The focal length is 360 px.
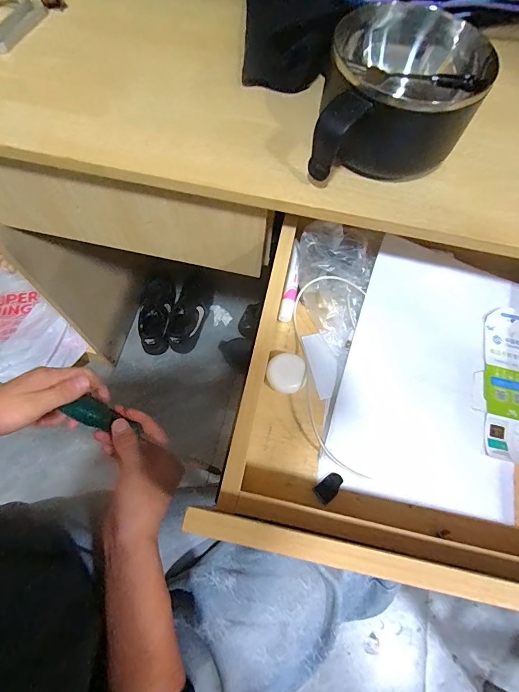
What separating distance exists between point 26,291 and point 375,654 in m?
1.25

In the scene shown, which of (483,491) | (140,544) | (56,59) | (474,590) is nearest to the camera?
(474,590)

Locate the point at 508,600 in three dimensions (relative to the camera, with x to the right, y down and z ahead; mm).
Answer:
(170, 174, 245)

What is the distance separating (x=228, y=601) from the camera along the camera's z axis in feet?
1.19

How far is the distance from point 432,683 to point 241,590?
0.76 m

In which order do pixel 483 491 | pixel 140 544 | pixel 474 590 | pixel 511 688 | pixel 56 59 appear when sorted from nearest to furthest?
pixel 474 590
pixel 140 544
pixel 483 491
pixel 56 59
pixel 511 688

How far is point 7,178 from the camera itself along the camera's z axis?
1.430ft

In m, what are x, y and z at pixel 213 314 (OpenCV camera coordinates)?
(-0.142, -0.098, 1.096)

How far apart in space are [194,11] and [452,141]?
1.270ft

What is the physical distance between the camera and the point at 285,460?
1.289 feet

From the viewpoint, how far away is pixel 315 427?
407 millimetres

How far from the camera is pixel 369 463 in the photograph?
0.44 m

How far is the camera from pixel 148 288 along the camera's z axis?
1.08 meters

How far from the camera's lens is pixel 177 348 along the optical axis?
1.05 m

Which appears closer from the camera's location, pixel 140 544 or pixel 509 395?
pixel 140 544

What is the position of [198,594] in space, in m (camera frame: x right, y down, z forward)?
(-0.063, 0.257, 0.370)

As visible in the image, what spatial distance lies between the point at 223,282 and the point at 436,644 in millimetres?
1051

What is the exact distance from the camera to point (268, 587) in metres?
0.37

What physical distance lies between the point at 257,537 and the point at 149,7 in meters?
0.64

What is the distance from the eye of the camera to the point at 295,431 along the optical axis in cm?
40.5

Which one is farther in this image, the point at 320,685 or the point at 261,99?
the point at 320,685

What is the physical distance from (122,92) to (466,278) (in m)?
0.47

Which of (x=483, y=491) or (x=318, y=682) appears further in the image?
(x=318, y=682)
